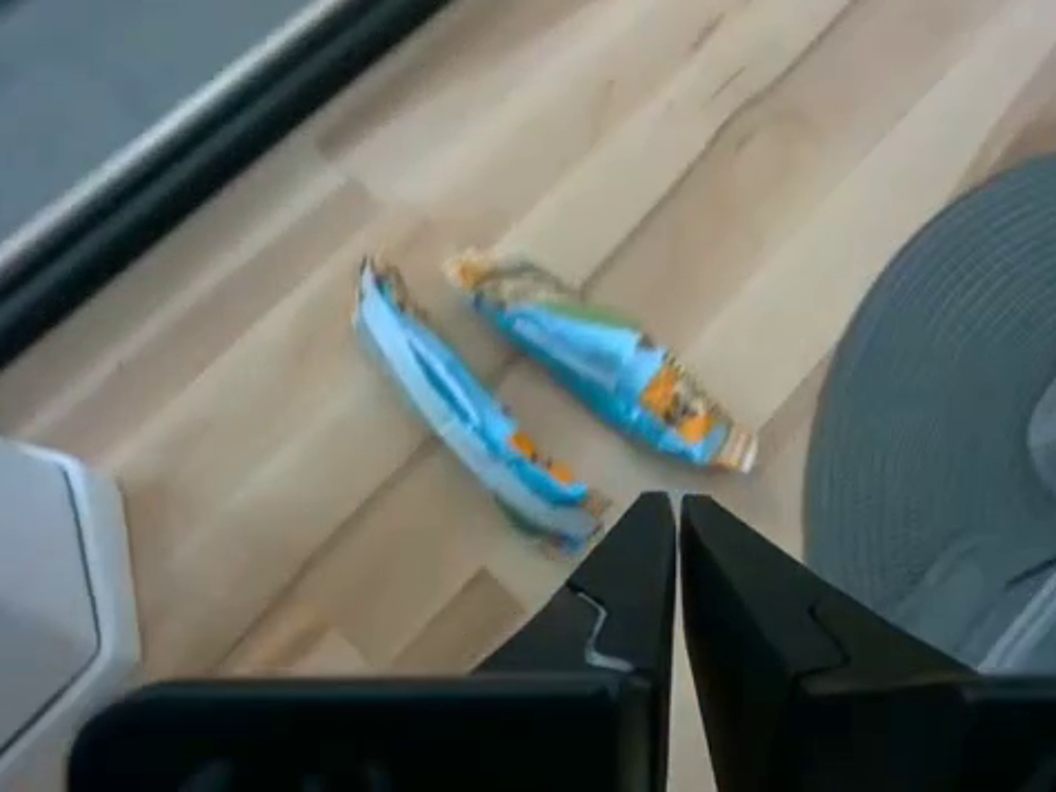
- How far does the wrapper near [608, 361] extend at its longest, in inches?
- 5.3 inches, roughly.
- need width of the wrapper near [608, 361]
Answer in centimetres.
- That'd be about 3.4 centimetres.
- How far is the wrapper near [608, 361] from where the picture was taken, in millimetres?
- Maybe 264 millimetres.
